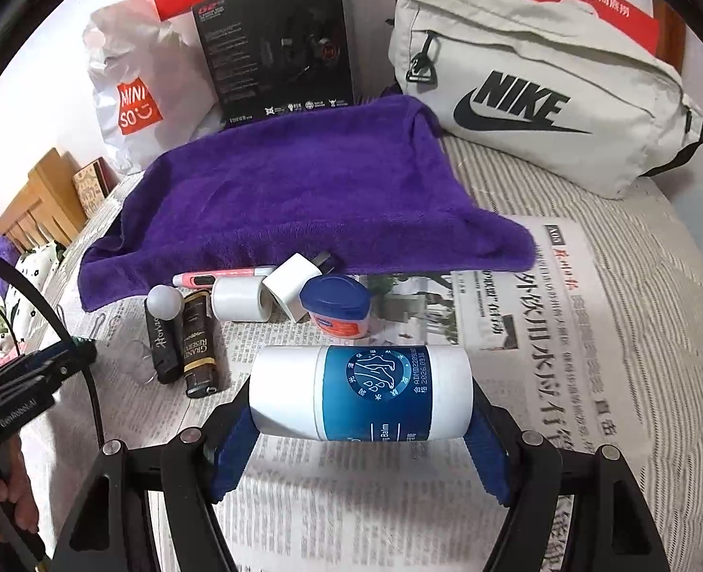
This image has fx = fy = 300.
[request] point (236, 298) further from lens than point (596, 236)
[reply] no
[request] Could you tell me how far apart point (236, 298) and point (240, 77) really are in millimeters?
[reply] 372
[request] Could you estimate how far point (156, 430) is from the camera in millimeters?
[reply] 139
